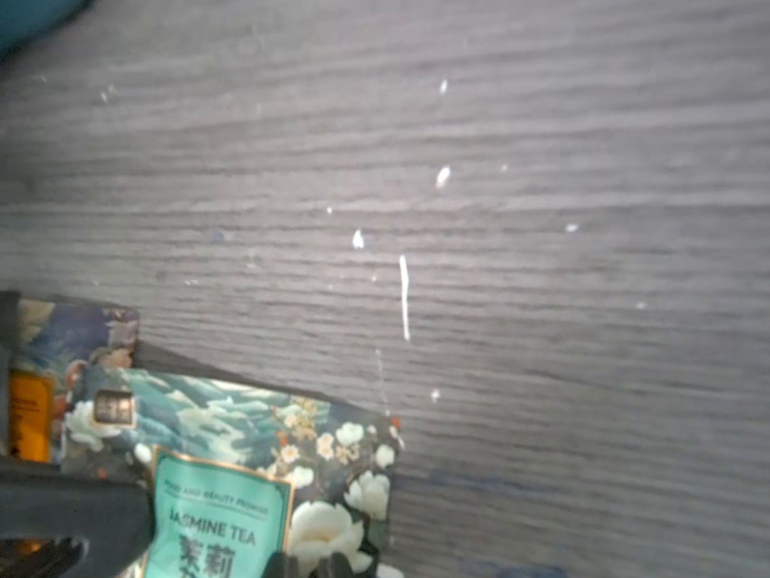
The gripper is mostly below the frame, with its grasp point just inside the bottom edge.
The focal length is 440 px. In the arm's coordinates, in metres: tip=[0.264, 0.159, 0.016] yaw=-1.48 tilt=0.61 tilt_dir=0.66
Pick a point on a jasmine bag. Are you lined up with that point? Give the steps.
Jasmine bag: pixel (215, 518)
Spot straight below the gripper: (323, 572)
Error right in the picture ≈ -0.023 m
Error up in the picture ≈ 0.011 m
Picture right, in the arm's axes = (cos(yaw), sin(yaw)) = (cos(-1.48), sin(-1.48)) = (0.091, -0.996)
Picture up, in the arm's axes = (-sin(yaw), cos(yaw)) = (0.996, 0.091)
Move = error right × picture right + error up × picture up = -0.023 × (0.091, -0.996) + 0.011 × (0.996, 0.091) = (0.009, 0.024) m
Target = tip + move = (0.264, 0.159) + (0.009, 0.024) = (0.273, 0.183) m
Distance to move = √(0.009² + 0.024²) = 0.026 m
Lined up (within 0.02 m)? 0.026 ≥ 0.02, so no
